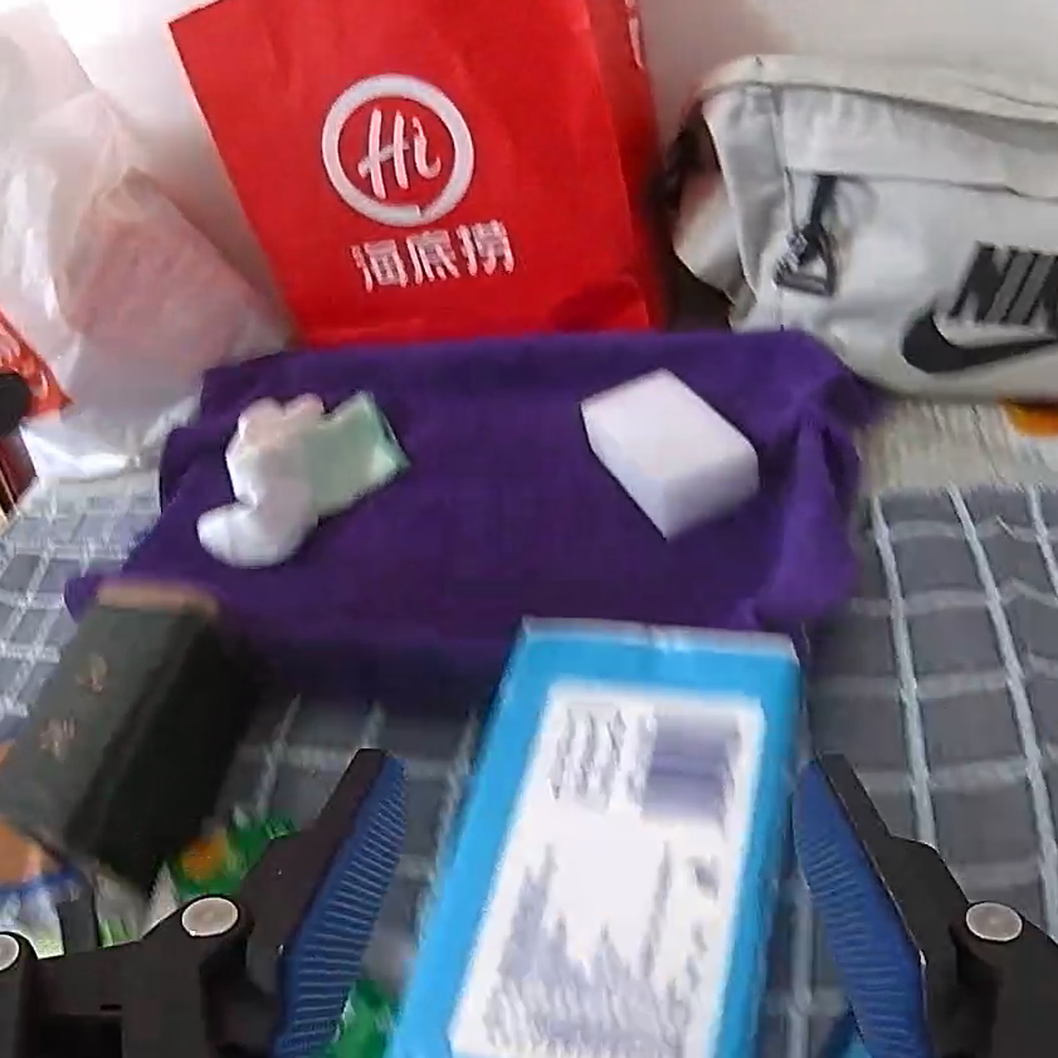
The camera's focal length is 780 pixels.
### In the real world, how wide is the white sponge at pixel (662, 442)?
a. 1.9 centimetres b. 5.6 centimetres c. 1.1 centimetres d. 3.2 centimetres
b

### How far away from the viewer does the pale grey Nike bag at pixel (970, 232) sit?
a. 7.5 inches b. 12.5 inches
b

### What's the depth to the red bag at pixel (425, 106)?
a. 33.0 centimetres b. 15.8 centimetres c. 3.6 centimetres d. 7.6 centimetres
a

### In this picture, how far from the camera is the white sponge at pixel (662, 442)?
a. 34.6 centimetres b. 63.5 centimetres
a

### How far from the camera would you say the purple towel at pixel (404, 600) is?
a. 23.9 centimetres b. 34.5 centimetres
b

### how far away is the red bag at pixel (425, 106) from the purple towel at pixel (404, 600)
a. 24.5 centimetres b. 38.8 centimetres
a

